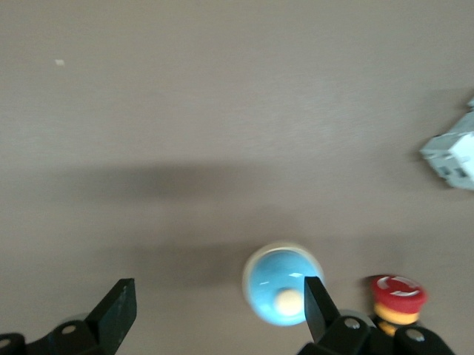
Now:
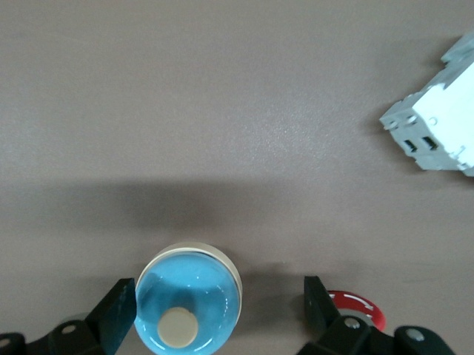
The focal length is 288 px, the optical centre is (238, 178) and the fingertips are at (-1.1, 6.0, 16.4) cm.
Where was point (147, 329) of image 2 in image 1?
[265, 300]
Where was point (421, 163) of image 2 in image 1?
[451, 183]
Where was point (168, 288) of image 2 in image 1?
[275, 275]
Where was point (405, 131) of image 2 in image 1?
[440, 161]
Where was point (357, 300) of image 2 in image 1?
[402, 282]
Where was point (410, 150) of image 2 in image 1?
[442, 173]
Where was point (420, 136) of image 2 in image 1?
[452, 167]
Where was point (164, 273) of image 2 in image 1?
[269, 265]
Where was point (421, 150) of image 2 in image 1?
[452, 176]
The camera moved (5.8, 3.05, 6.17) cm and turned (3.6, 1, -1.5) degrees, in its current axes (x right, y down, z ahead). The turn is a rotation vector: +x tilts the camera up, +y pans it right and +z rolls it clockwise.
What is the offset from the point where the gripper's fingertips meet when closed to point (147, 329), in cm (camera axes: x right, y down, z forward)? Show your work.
Match in image 1: (265, 300)
Lens distortion: small
Without the rotation = (265, 300) rotated by (-3.6, -1, 1.5) degrees = (257, 322)
Shift in x = 257 - 147 = 110 px
Pixels from centre = 257 - 238 = 19 px
Depth = (focal length * move right - pixels from centre * move ahead) / shift = (288 * 5.8 - 19 * 6.17) / 110 = (1670.4 - 117.23) / 110 = 1553.17 / 110 = 14.1 cm
Right of the camera ≈ -4.6 cm
Down from the camera ≈ 7.5 cm
Offset = (right, down, depth) - fingertips = (-4.6, 7.5, 14.1) - (-1.1, 6.0, 16.4) = (-3.5, 1.5, -2.3) cm
Between the fingers? maybe
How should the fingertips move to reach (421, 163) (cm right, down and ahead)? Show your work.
Match in image 1: (451, 183)
Lens distortion: small
Without the rotation = (451, 183) rotated by (-3.6, -1, 1.5) degrees = (444, 206)
Shift in y = 206 - 163 = 43 px
Pixels from centre = 206 - 178 = 28 px
Depth = (focal length * move down - pixels from centre * move ahead) / shift = (288 * 3.05 - 28 * 6.17) / 43 = (878.4 - 172.76) / 43 = 705.64 / 43 = 16.4 cm
Right of the camera ≈ 10.6 cm
Down from the camera ≈ -0.9 cm
Offset = (right, down, depth) - fingertips = (10.6, -0.9, 16.4) - (-1.1, 6.0, 16.4) = (11.7, -6.9, 0.0) cm
Between the fingers? no
